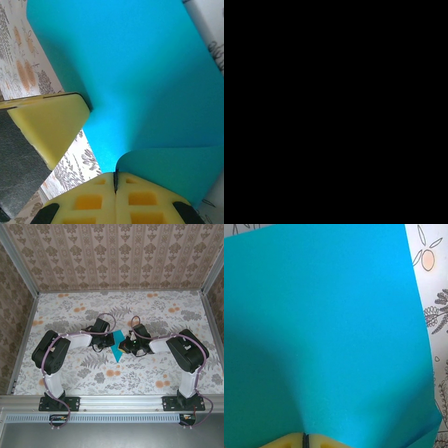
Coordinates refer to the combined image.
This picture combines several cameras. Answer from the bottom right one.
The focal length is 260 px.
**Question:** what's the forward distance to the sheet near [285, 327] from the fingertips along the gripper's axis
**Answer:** 1.0 centimetres

